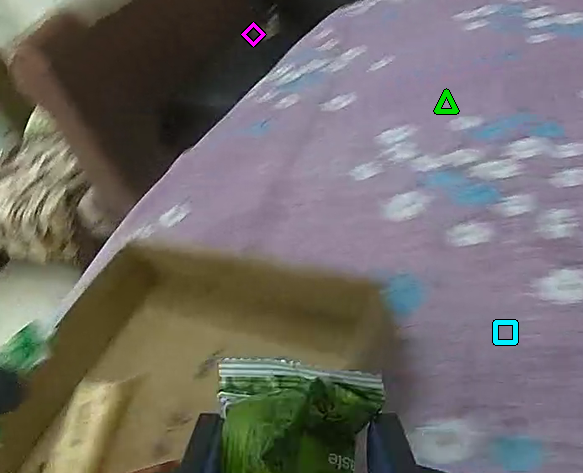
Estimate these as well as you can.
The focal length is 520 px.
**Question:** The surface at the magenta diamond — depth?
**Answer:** ~149.8 centimeters

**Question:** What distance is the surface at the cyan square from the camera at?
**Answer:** ~21.6 centimeters

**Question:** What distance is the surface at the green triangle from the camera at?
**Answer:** ~37.9 centimeters

